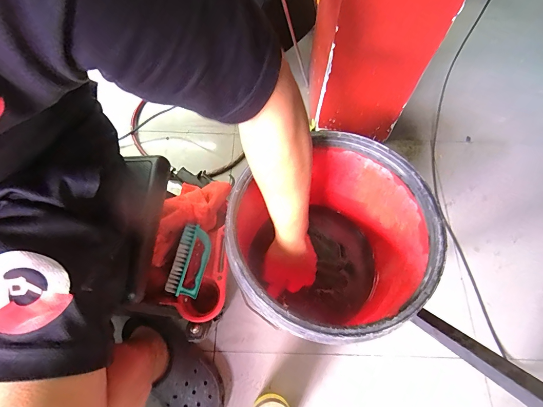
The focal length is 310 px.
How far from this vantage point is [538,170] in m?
0.93

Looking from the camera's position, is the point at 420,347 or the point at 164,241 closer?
the point at 164,241

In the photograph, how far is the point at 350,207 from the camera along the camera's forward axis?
0.66m

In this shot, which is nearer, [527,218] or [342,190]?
[342,190]

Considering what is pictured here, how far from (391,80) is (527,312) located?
0.66m

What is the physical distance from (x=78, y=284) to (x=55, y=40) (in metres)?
0.22

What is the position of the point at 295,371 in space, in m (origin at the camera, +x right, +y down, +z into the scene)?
(0.054, 0.374, 0.687)

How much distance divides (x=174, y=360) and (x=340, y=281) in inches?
15.04

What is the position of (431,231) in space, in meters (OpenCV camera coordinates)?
(0.232, 0.041, 0.449)

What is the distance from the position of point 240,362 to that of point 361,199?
0.44 meters

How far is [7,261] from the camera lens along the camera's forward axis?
0.911 ft

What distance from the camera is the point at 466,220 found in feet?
2.87

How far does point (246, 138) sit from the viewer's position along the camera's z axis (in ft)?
1.25

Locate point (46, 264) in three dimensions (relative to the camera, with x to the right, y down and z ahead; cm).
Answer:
(-20.5, 5.6, 28.3)

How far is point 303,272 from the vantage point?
52.6 centimetres

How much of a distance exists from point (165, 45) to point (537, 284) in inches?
39.11

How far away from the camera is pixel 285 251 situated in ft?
1.62

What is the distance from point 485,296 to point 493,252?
0.412 ft

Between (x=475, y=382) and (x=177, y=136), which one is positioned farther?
(x=177, y=136)

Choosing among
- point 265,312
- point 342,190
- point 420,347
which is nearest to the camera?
point 265,312

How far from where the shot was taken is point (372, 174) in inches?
21.58

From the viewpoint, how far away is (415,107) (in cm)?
101.2

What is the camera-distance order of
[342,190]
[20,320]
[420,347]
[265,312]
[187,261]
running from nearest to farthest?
1. [20,320]
2. [265,312]
3. [187,261]
4. [342,190]
5. [420,347]
